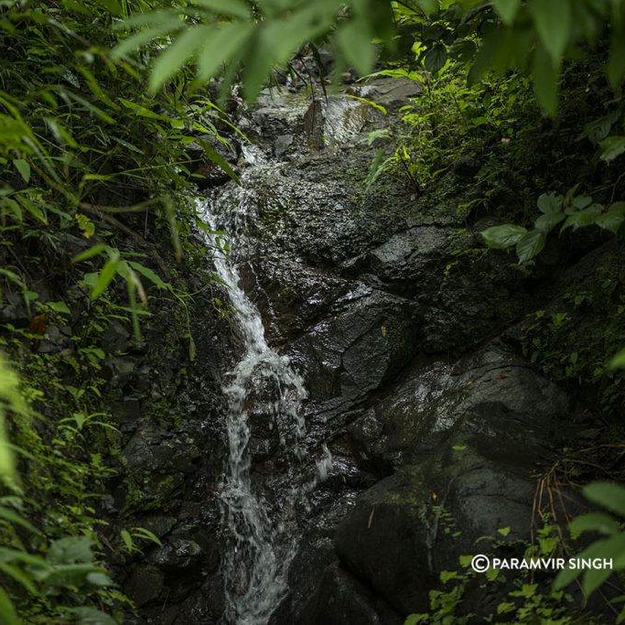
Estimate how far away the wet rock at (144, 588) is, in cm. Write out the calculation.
Endpoints: (143, 565), (143, 606)
Actual size ~ 25.1 cm
Size in pixels = 606 - 565 = 41 px
Focal length ~ 570 px
Depth = focal length * actual size / size in pixels = 570 * 25.1 / 41 = 349.0 cm
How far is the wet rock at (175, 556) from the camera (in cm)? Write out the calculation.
Endpoints: (154, 563), (201, 547)
Actual size ~ 32.3 cm
Size in pixels = sqrt((201 - 154)**2 + (563 - 547)**2) = 50 px
Depth = focal length * actual size / size in pixels = 570 * 32.3 / 50 = 368.2 cm
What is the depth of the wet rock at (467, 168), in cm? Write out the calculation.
Endpoints: (454, 167), (481, 167)
Actual size ~ 23.3 cm
Size in pixels = 481 - 454 = 27 px
Depth = focal length * actual size / size in pixels = 570 * 23.3 / 27 = 491.9 cm
